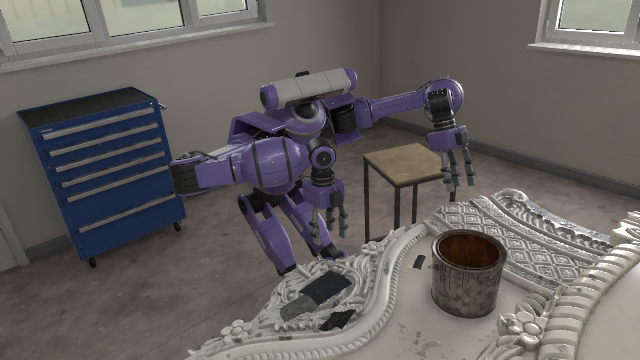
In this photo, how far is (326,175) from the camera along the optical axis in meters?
1.099

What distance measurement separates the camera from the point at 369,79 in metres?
4.331

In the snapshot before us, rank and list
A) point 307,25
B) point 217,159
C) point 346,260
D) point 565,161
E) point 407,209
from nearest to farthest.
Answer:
point 217,159 < point 346,260 < point 407,209 < point 565,161 < point 307,25

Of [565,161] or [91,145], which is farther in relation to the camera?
[565,161]

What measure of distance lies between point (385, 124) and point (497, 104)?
51.88 inches

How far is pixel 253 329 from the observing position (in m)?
1.195

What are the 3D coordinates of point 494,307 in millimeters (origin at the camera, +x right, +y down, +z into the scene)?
(497, 363, 1214)

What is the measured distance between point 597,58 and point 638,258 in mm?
2235

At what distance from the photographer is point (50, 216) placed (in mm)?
2806

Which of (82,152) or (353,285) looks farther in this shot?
(82,152)

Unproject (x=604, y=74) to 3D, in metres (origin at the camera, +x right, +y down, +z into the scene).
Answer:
(1.930, -0.716, 2.890)

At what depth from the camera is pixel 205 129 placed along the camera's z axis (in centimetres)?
332.9

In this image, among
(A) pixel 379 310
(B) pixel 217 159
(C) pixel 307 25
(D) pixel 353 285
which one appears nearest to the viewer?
(B) pixel 217 159

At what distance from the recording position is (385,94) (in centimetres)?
449.8

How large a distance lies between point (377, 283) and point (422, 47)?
3139 millimetres

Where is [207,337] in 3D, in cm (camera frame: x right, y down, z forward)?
(-56.3, 78.8, 213.3)

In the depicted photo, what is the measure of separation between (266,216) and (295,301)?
2.197ft

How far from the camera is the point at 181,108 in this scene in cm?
315.1

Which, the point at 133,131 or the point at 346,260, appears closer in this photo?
the point at 346,260

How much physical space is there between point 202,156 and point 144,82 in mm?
2143

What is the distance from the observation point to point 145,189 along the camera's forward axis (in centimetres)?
268.2

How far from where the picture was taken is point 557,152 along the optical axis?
3.315 m

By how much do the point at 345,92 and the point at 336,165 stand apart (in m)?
2.369
